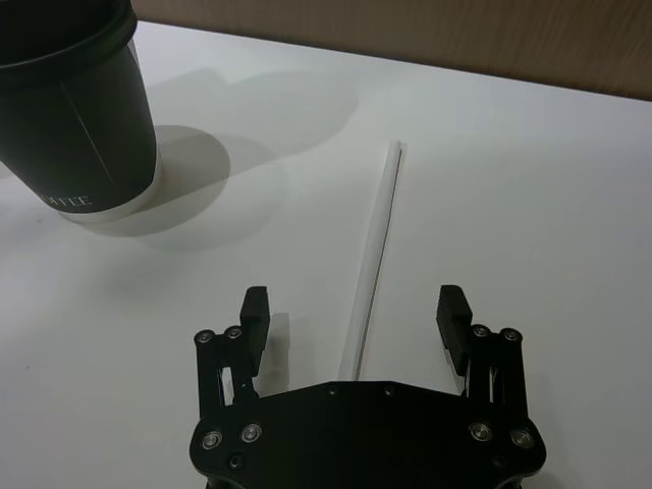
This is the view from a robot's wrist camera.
How far does the camera sit from the spot at pixel x=93, y=283?
A) 12.7 centimetres
B) 20.0 centimetres
-> B)
Which is more close to camera, the spot at pixel x=218, y=259 or the spot at pixel x=536, y=38?
A) the spot at pixel x=536, y=38
B) the spot at pixel x=218, y=259
-> B)
Estimate the distance from the camera to the spot at pixel x=300, y=259.
A) 21.5 centimetres
B) 13.9 centimetres
C) 51.2 centimetres
D) 33.1 centimetres
-> A)
